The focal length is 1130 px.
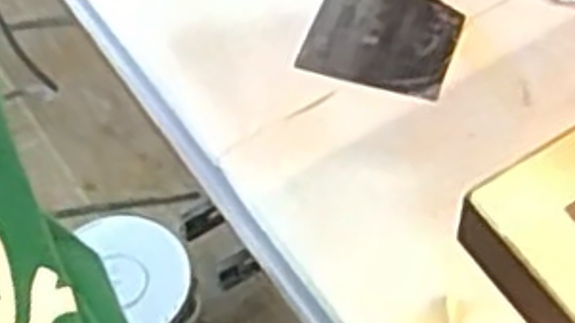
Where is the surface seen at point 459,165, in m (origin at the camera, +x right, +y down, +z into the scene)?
(0.108, 0.002, 0.707)

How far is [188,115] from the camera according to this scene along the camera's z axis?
0.749 metres

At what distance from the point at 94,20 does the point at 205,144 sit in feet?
0.444

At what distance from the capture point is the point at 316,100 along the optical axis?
2.448 ft

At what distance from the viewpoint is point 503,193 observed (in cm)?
42.8

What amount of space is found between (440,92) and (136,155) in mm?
982

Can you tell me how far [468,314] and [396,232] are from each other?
0.219 feet

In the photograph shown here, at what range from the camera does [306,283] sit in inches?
27.03

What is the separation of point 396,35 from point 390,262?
0.175 m

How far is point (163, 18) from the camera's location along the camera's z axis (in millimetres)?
786

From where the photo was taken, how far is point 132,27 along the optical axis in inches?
30.93

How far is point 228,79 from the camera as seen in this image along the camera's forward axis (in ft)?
2.492

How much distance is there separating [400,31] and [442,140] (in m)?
0.091

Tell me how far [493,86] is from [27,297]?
0.440 meters

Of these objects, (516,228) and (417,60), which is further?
(417,60)

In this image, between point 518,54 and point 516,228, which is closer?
point 516,228

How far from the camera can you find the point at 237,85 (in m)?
0.757

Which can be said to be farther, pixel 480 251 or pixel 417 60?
pixel 417 60

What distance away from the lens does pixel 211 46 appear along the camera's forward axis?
0.771 m

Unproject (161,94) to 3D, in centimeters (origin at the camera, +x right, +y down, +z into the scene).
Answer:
(-8.4, -4.4, 76.3)

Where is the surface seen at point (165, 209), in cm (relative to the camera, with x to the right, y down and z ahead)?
(-17.0, 6.7, 159.9)
